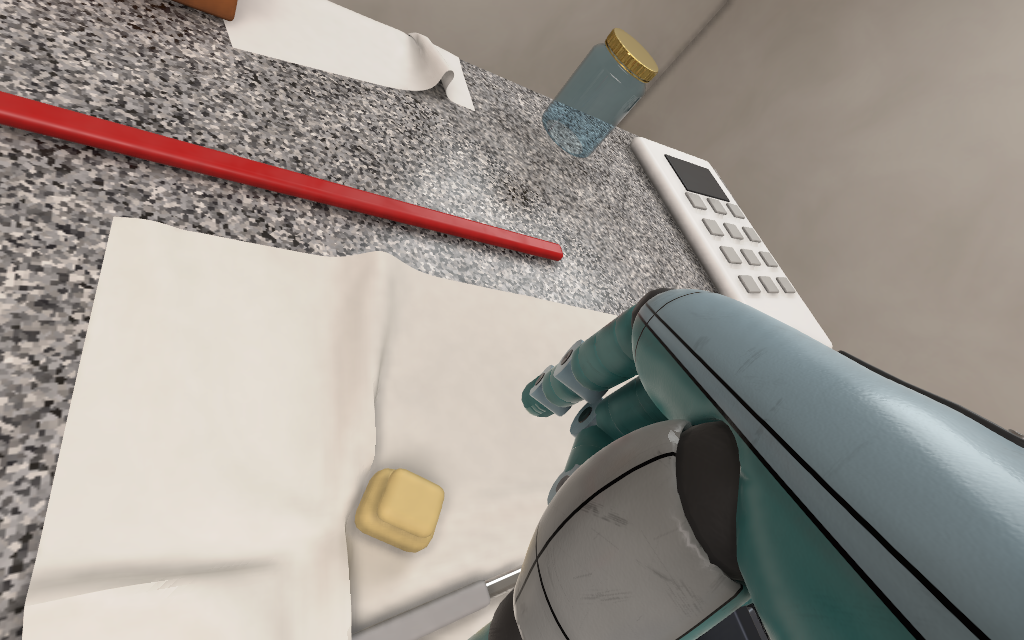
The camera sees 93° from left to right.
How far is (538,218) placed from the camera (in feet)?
1.994

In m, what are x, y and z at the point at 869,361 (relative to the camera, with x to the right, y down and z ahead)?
(1.207, 0.140, 1.637)

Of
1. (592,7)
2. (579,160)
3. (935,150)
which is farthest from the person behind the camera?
(592,7)

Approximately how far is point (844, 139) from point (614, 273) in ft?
5.224

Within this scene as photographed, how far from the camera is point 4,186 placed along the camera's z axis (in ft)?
0.949

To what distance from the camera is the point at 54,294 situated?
0.275 m

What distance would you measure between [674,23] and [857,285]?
51.56 inches

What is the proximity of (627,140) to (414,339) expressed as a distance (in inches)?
28.11

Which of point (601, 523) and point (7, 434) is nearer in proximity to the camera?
point (601, 523)

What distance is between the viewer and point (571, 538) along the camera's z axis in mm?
89

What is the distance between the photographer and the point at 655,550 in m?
0.080

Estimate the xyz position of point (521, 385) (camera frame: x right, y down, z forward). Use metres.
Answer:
(0.009, 0.060, 0.443)

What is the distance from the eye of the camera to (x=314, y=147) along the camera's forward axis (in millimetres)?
451

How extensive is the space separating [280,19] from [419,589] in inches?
22.47

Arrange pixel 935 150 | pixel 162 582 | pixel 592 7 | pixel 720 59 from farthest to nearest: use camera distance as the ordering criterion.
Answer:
pixel 720 59 > pixel 592 7 > pixel 935 150 > pixel 162 582

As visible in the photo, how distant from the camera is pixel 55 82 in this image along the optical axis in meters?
0.341

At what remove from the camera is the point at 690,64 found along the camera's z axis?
85.79 inches

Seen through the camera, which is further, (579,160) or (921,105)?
(921,105)

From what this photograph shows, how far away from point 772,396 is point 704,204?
0.891m

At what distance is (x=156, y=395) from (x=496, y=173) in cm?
44.1

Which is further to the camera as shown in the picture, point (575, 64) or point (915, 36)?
point (575, 64)

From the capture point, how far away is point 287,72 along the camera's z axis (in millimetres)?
484

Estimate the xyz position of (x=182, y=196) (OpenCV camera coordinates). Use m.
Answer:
(-0.238, -0.089, 0.351)
